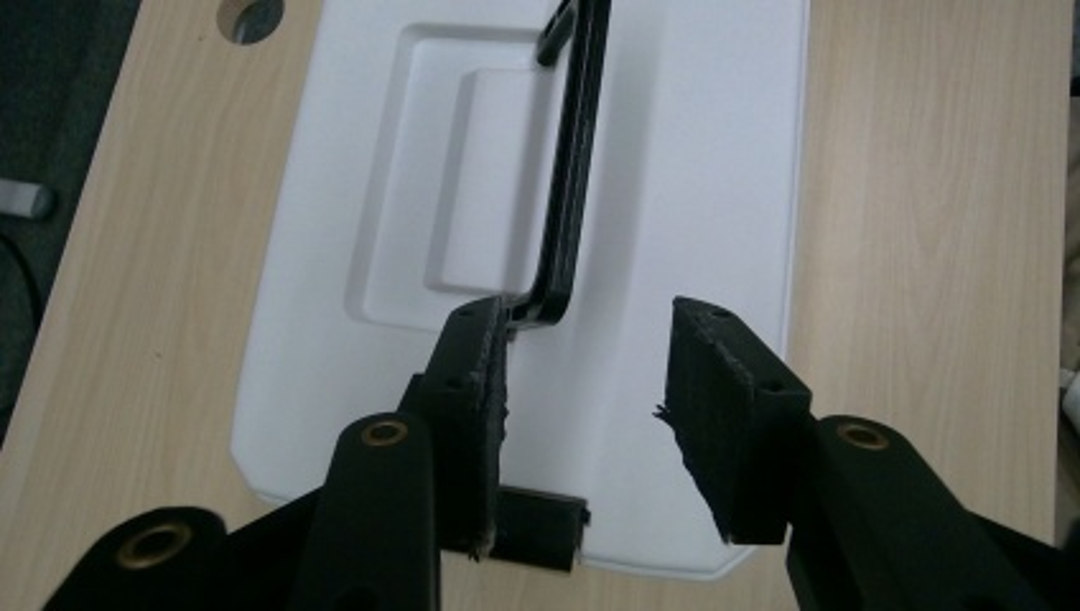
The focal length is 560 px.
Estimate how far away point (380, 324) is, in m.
0.183
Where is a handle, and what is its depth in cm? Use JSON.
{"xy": [569, 192], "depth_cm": 14.1}
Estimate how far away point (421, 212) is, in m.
0.188
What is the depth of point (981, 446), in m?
0.289
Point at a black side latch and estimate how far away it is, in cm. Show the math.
Pixel: (543, 528)
Edge pixels: (533, 567), (547, 491)
Size in pixels = √((547 − 533)² + (567 − 491)²) = 77 px
True size ≈ 2.4 cm
Depth = focal length × true size / size in pixels = 560 × 2.4 / 77 = 17.5 cm
